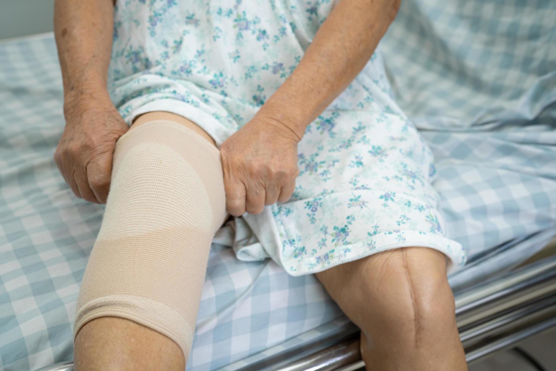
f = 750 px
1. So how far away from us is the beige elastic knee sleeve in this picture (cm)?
84.4cm
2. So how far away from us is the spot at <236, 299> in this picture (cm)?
103.3cm
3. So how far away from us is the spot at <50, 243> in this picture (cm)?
109.0cm
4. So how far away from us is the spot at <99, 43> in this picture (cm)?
110.7cm
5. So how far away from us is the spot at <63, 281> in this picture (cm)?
102.2cm
